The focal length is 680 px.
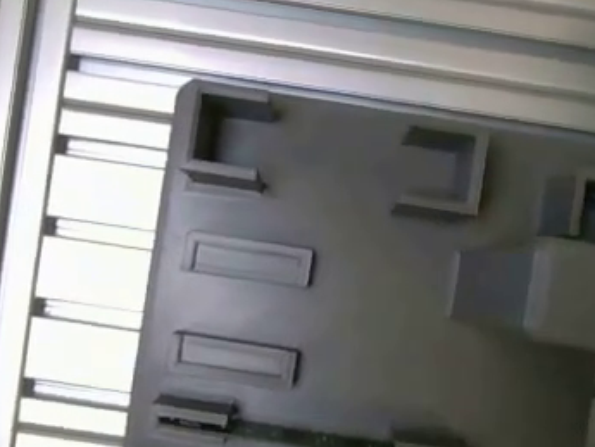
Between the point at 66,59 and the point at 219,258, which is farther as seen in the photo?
the point at 66,59

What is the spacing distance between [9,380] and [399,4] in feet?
0.862

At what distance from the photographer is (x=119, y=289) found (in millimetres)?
328

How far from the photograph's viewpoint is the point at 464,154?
302mm

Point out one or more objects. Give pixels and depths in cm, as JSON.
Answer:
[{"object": "grey fixture tray", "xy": [363, 337], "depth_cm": 31.6}]

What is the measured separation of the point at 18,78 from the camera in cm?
33.9

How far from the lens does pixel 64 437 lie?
32.4 cm

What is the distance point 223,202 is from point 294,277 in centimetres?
4.9

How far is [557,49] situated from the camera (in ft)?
1.097

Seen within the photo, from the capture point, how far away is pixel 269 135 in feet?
1.070

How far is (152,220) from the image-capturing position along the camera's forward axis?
1.084ft

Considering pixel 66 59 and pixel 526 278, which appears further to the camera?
pixel 66 59

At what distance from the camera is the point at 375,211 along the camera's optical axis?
321 millimetres

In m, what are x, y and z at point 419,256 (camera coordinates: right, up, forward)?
(0.058, -0.016, 0.318)

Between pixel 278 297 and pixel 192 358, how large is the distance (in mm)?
49

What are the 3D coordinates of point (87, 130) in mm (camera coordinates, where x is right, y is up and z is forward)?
(-102, 44, 337)

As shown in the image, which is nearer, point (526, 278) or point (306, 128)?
point (526, 278)

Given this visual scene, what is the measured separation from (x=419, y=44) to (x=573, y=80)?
0.076 metres
